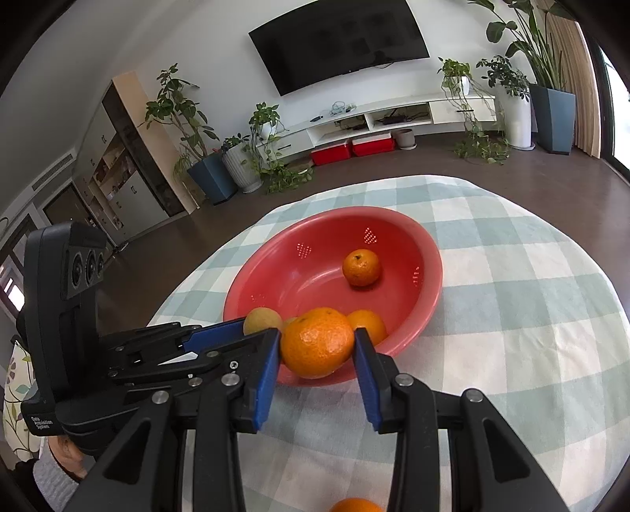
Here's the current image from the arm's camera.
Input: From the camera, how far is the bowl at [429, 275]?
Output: around 0.16 meters
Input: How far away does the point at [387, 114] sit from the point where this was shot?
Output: around 1.63 meters
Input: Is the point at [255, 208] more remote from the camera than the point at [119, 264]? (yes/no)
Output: no
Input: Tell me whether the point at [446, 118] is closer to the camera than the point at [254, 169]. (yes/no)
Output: yes
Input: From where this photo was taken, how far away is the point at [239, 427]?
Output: around 0.06 meters
